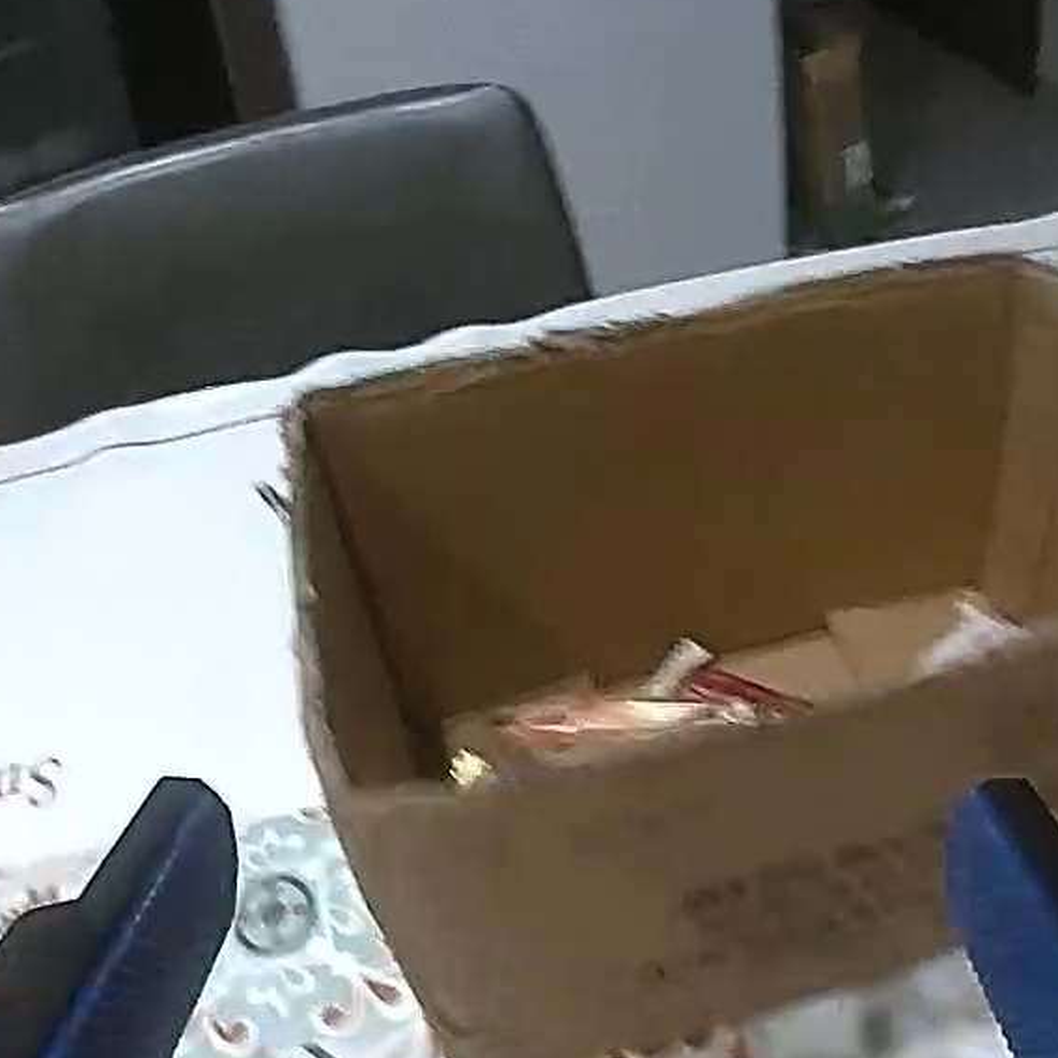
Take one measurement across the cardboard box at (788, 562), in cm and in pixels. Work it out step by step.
Actual size ≈ 19.8 cm
Edge pixels: (729, 309), (884, 972)
Apparent size = √((884 - 729)² + (972 - 309)²) = 681 px
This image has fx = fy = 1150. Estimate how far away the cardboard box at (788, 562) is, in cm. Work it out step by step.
Depth = focal length · actual size / apparent size = 1150 · 19.8 / 681 = 33.4 cm
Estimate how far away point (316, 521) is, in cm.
29.1
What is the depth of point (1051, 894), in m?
0.092
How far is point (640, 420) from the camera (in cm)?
34.3
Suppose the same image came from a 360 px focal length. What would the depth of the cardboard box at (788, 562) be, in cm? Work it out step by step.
Depth = focal length · actual size / apparent size = 360 · 19.8 / 681 = 10.5 cm
